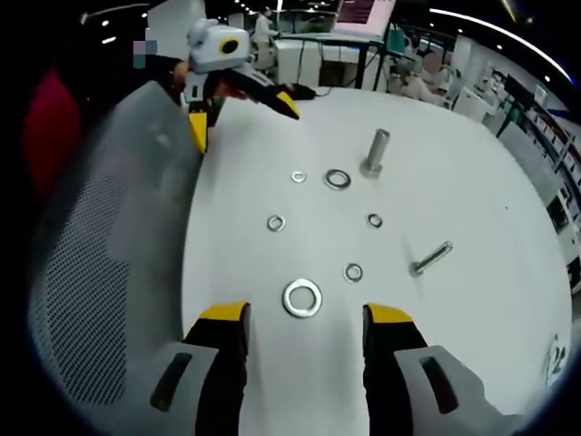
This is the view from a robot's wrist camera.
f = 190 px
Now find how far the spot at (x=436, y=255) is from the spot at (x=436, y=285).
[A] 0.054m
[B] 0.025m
[A] 0.054m
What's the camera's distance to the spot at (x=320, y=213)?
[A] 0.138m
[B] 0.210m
[B] 0.210m
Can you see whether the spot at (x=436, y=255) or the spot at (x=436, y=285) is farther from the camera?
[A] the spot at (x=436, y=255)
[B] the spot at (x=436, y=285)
[B] the spot at (x=436, y=285)
